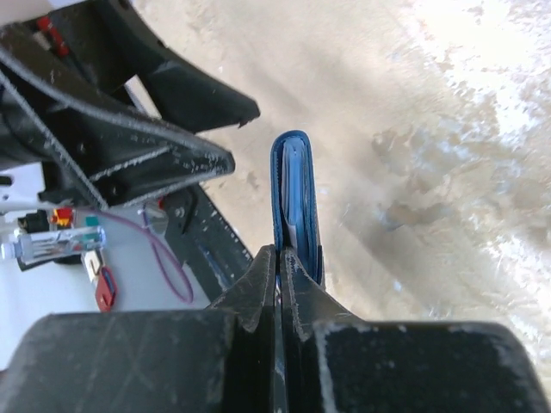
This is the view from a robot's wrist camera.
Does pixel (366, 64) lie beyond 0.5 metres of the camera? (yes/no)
no

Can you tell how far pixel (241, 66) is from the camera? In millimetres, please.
354 millimetres

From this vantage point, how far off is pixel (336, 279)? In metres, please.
0.293 metres

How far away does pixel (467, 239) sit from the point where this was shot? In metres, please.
0.210 metres

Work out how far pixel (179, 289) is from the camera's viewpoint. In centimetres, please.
50.8 centimetres

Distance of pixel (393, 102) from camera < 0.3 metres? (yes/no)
yes

